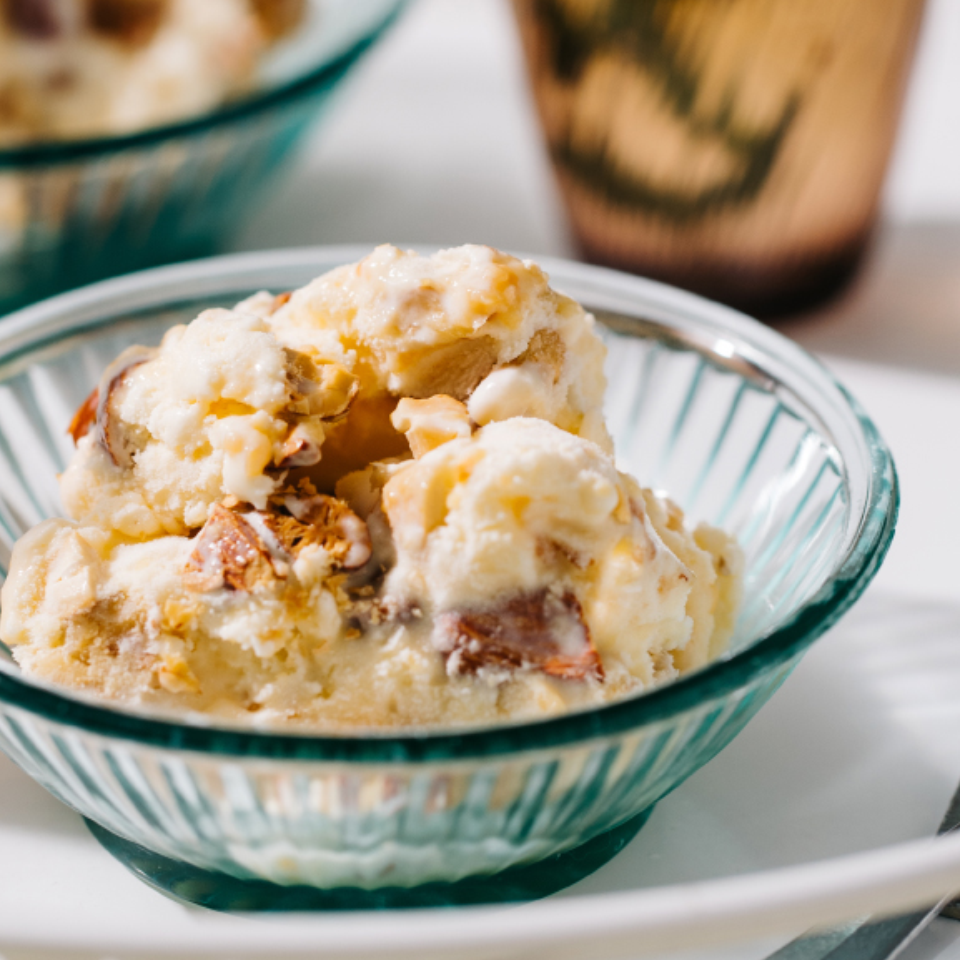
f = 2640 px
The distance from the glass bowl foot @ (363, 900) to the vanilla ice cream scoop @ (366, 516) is 4.6 centimeters.
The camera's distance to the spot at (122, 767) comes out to 30.0 centimeters.
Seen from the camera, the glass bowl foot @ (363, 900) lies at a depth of 31.7 centimeters.
